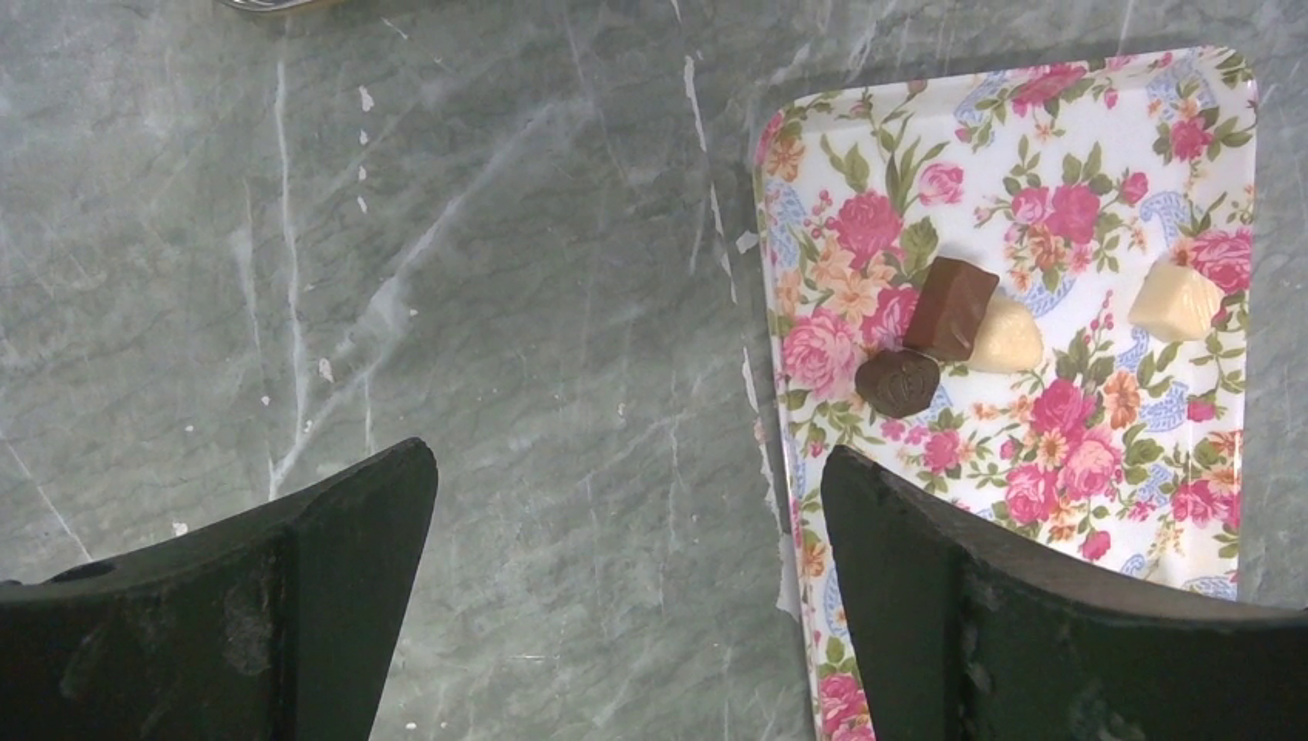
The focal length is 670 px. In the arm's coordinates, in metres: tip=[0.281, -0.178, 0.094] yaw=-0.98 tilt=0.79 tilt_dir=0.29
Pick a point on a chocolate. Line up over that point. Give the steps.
Chocolate: pixel (950, 301)
Spot straight below the gripper: (565, 393)
Error right in the picture: about 0.136 m
Error up in the picture: about 0.033 m
Picture right, in the arm's axes = (cos(yaw), sin(yaw)) = (cos(-0.98), sin(-0.98)) = (0.557, -0.830)
Picture up, in the arm's axes = (-sin(yaw), cos(yaw)) = (0.830, 0.557)
Move = error right * picture right + error up * picture up = 0.136 * (0.557, -0.830) + 0.033 * (0.830, 0.557) = (0.103, -0.094) m
Goal = tip + move = (0.281, -0.178) + (0.103, -0.094) = (0.384, -0.272) m
Distance to move = sqrt(0.103^2 + (-0.094)^2) = 0.139 m
Already lined up (within 0.02 m)? 0.139 >= 0.02, so no
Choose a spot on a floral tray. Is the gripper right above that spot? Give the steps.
Floral tray: pixel (1060, 173)
Spot straight below the gripper: (565, 393)
Error right in the picture: about 0.191 m
Error up in the picture: about 0.082 m
Picture right, in the arm's axes = (cos(yaw), sin(yaw)) = (cos(-0.98), sin(-0.98)) = (0.557, -0.830)
Picture up, in the arm's axes = (-sin(yaw), cos(yaw)) = (0.830, 0.557)
Move = error right * picture right + error up * picture up = 0.191 * (0.557, -0.830) + 0.082 * (0.830, 0.557) = (0.174, -0.113) m
Goal = tip + move = (0.281, -0.178) + (0.174, -0.113) = (0.455, -0.291) m
Distance to move = sqrt(0.174^2 + (-0.113)^2) = 0.207 m
Lined up (within 0.02 m)? 0.207 >= 0.02, so no
